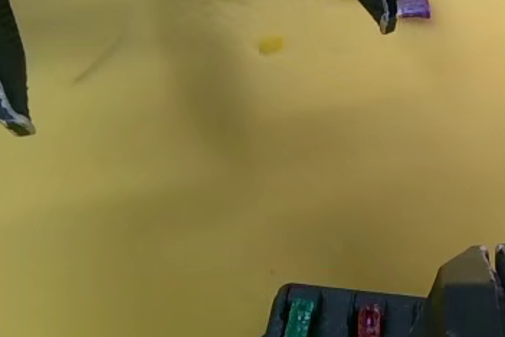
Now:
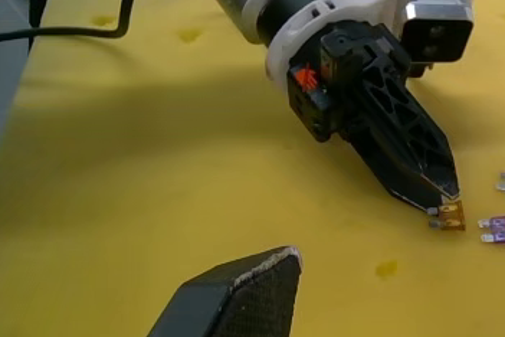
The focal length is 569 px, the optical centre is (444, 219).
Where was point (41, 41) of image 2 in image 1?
out of view
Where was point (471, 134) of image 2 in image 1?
out of view
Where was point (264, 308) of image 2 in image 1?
on the gripper
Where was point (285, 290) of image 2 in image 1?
on the gripper
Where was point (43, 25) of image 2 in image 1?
out of view
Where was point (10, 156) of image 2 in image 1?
out of view
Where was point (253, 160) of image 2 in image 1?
out of view
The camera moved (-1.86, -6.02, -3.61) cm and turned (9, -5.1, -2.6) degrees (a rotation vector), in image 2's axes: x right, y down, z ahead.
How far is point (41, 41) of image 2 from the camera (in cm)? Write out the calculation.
Same point in image 1: out of view, so can't triangulate
Estimated depth ≈ 35.5 cm
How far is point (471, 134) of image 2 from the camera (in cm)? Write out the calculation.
Same point in image 1: out of view, so can't triangulate
Estimated depth ≈ 34.2 cm
